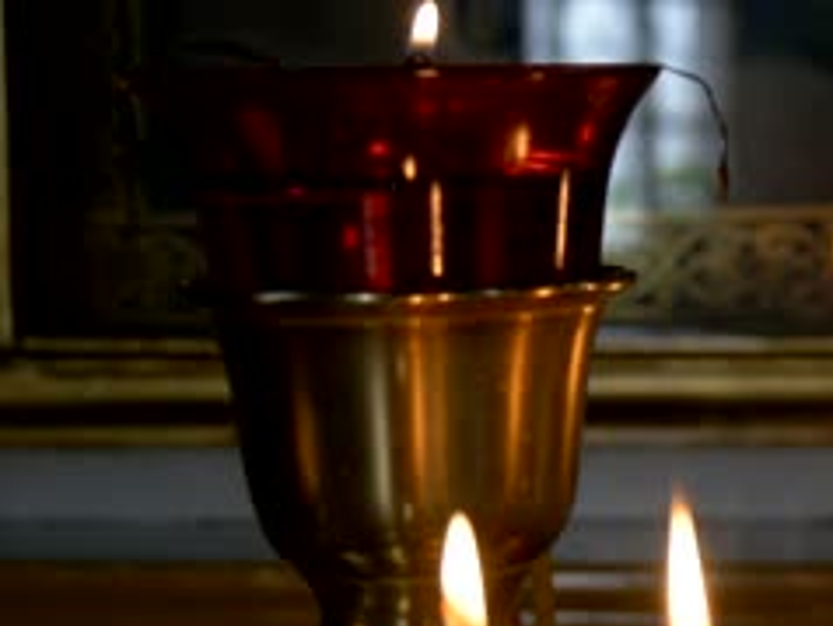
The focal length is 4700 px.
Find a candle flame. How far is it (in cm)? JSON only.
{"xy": [687, 596], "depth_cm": 93.2}
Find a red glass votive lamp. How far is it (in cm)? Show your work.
Position in the image: (400, 173)
Edge pixels: (194, 173), (610, 166)
Span in the image = √((610 - 194)² + (173 - 166)²) = 416 px
Physical span ≈ 8.9 cm
Depth = focal length × physical span / span in the image = 4700 × 8.9 / 416 = 100.6 cm
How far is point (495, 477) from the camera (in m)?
1.03
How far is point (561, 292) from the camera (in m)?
1.03
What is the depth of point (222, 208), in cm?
101.5
